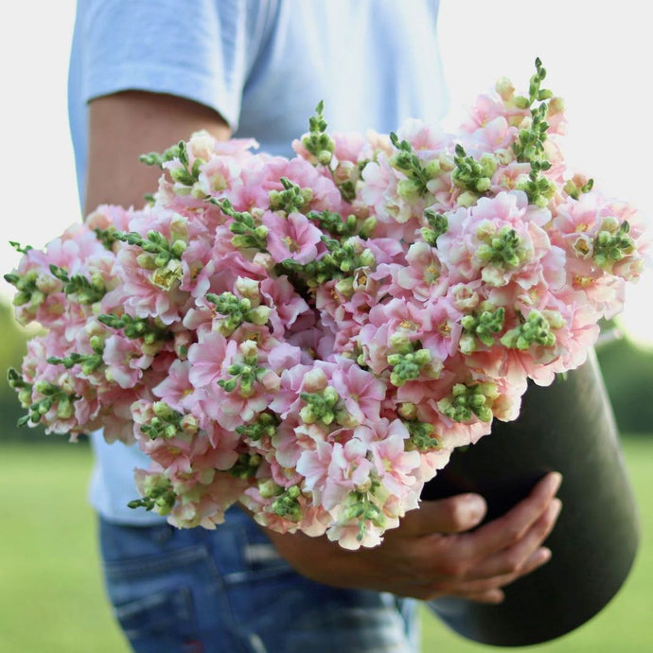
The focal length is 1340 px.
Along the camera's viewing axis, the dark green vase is 124 cm out.
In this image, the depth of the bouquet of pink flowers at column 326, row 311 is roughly 98 cm.
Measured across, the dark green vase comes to 20 cm.
